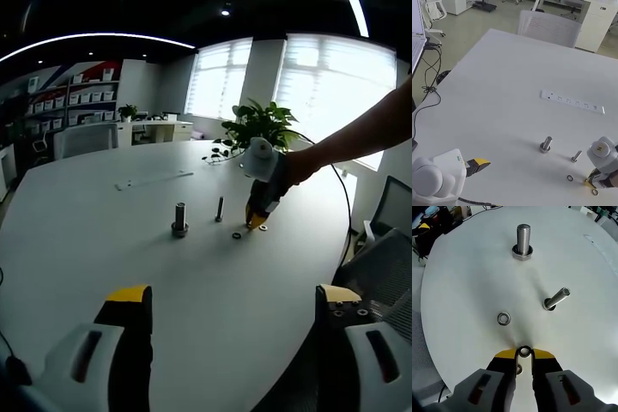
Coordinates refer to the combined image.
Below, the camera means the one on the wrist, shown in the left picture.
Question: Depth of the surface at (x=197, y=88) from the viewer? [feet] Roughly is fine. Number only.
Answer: 12

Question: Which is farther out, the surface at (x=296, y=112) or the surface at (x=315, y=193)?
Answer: surface at (x=296, y=112)

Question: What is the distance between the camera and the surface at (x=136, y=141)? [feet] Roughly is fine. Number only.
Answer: 11

